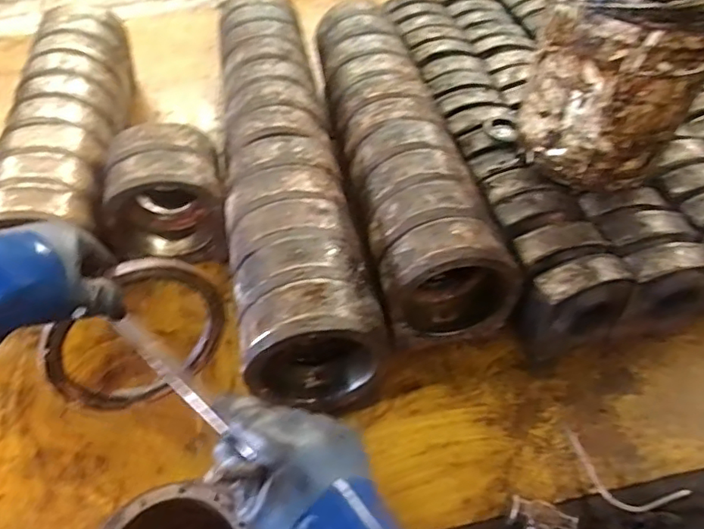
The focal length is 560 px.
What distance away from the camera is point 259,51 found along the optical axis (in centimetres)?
126.7

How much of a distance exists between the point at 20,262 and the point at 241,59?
101.4 centimetres

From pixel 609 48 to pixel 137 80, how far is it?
1295mm

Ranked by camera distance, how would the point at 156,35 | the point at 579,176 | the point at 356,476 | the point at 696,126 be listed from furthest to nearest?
the point at 156,35, the point at 696,126, the point at 579,176, the point at 356,476

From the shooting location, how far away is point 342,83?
4.043 ft

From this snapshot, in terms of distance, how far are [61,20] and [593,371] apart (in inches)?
56.78

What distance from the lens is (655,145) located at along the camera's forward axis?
0.932 metres

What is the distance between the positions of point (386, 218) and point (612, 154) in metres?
0.397

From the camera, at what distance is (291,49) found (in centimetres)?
128.6

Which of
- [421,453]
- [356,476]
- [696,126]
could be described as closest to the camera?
[356,476]

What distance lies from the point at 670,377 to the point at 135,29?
173.2 centimetres

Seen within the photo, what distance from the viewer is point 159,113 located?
1.520 metres

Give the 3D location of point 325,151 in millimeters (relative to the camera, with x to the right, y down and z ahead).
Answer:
(-53, -222, 1089)

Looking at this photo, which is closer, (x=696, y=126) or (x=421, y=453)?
(x=421, y=453)

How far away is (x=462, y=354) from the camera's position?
1.021 m

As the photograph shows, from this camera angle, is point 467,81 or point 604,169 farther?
point 467,81

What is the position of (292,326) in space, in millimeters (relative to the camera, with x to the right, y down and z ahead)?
(-85, 88, 797)

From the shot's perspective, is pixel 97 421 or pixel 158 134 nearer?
pixel 97 421

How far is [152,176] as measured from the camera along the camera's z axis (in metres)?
1.000

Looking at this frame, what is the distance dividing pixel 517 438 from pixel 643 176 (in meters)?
0.518

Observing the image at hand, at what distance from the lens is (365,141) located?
109.9 cm

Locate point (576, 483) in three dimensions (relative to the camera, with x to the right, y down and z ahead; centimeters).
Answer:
(35.4, 34.4, 87.6)

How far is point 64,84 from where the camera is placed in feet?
3.945
